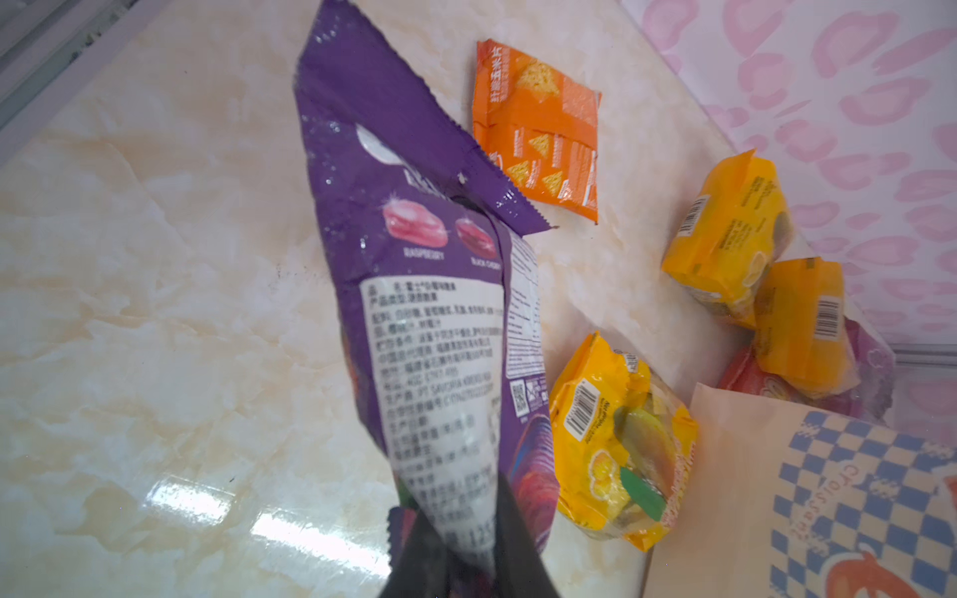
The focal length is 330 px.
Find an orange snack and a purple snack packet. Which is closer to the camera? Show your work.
Orange snack: pixel (533, 110), depth ≈ 29.8 cm
Purple snack packet: pixel (433, 268), depth ≈ 7.8 cm
Compare the depths: 7.8 < 29.8
Closer: purple snack packet
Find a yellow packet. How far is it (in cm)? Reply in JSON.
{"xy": [623, 424], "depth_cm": 29.1}
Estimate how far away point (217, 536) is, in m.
0.21
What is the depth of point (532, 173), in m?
0.30
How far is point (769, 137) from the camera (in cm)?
47.2
